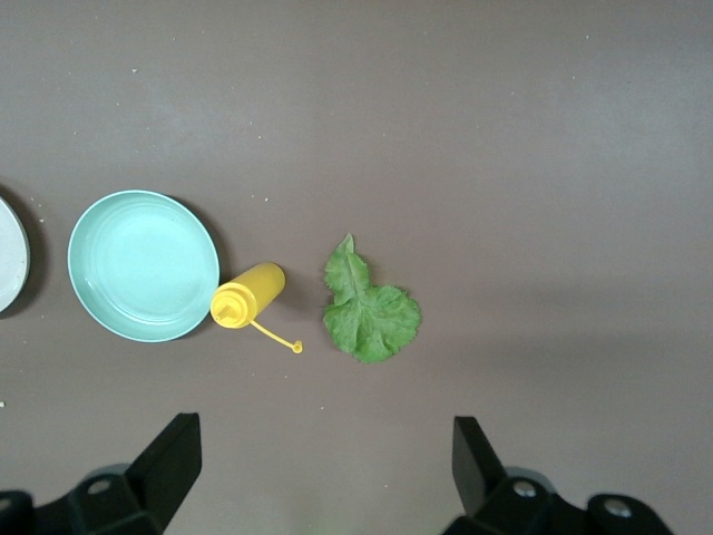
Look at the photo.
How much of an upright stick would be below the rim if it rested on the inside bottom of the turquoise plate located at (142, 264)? 1.9 centimeters
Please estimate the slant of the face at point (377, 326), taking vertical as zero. 85°
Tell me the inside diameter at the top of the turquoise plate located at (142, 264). 18.6 centimeters
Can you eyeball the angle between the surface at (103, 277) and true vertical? 77°
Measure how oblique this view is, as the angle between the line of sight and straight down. 11°
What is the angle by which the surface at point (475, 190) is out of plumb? 90°
